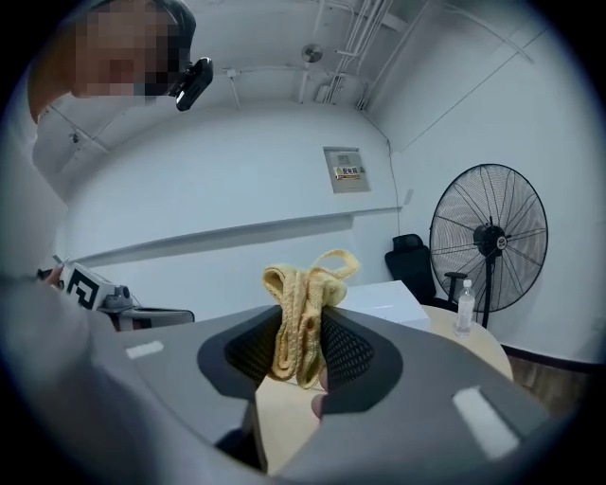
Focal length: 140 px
What's the distance from my viewpoint to the yellow cloth at [303, 285]? Measure in m. Tell me briefly. 0.10 metres, roughly.
What's the distance from my viewpoint to pixel [185, 281]? Measure in m. Tell me briefly. 1.19 metres, roughly.
What's the distance from my viewpoint to pixel [394, 154]? Measure in m. Tell me briefly. 1.43 metres, roughly.
What's the distance from my viewpoint to pixel [419, 156]? Measure in m. Tell me briefly. 1.12 metres, roughly.
What's the distance from my viewpoint to pixel [372, 213]? Measure in m. Tell me briefly. 1.43 metres, roughly.
What's the distance from my viewpoint to pixel [374, 120]? Measure in m. Tell me briefly. 1.51 metres, roughly.
